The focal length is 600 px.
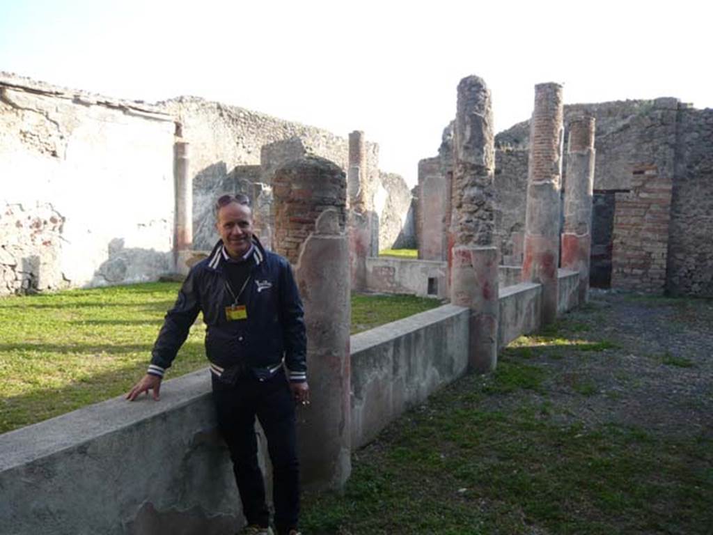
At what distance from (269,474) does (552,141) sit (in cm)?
769

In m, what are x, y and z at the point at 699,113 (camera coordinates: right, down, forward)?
(7.80, -3.49, 13.64)

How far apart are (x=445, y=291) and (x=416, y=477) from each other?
8.19 meters

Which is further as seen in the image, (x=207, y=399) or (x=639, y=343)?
(x=639, y=343)

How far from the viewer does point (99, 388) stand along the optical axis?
5266mm

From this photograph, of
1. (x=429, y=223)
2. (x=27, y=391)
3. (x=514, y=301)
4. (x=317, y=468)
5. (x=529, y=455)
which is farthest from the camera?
(x=429, y=223)

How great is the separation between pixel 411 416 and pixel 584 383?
2.16 m

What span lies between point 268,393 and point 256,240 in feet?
2.46

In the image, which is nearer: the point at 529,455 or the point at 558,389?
the point at 529,455

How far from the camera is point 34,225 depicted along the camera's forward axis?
11430 mm

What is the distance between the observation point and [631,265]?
46.1 feet

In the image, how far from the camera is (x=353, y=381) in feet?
13.9

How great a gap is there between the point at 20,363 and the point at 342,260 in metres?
4.26

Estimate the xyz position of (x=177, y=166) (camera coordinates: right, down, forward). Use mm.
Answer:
(-4482, -2533, 14984)

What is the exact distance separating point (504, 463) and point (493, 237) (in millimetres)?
3147

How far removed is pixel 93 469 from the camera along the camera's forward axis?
2289 millimetres

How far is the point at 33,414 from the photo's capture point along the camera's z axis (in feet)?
14.9

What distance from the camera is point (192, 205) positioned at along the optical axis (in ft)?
56.4

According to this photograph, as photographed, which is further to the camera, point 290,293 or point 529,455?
point 529,455

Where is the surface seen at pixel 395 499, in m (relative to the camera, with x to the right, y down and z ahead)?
(0.23, 1.37, 3.54)

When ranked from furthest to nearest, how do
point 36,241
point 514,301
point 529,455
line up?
point 36,241, point 514,301, point 529,455

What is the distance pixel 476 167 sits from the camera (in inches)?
254

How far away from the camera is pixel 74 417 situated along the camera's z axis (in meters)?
2.57
